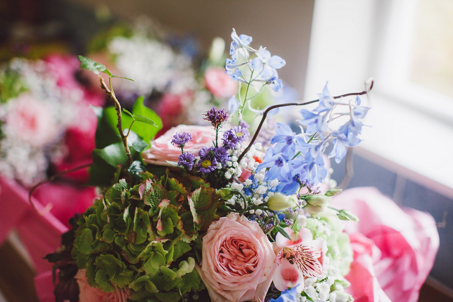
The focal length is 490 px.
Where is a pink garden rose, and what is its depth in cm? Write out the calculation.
Location: (173, 152)
Edges: (143, 157), (215, 131)
Apparent size = sqrt((215 - 143)**2 + (157 - 131)**2) = 77 px
Physical size ~ 10.3 cm
Depth = focal length * physical size / apparent size = 490 * 10.3 / 77 = 65.5 cm
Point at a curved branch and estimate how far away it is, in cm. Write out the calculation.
Location: (294, 104)
Edges: (237, 159), (373, 80)
Apparent size = sqrt((373 - 237)**2 + (159 - 80)**2) = 157 px
Physical size ~ 18.9 cm
Depth = focal length * physical size / apparent size = 490 * 18.9 / 157 = 59.0 cm
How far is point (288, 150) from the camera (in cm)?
56.0
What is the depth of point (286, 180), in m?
0.575
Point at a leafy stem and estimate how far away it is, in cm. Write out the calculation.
Location: (119, 115)
Edges: (102, 77), (131, 163)
Apparent size = sqrt((131 - 102)**2 + (163 - 77)**2) = 91 px
Physical size ~ 11.2 cm
Depth = focal length * physical size / apparent size = 490 * 11.2 / 91 = 60.3 cm
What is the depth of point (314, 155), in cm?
53.4
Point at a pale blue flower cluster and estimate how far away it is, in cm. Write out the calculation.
Location: (311, 144)
Edges: (267, 180), (360, 101)
Apparent size = sqrt((360 - 267)**2 + (180 - 101)**2) = 122 px
Physical size ~ 13.9 cm
Depth = focal length * physical size / apparent size = 490 * 13.9 / 122 = 55.8 cm
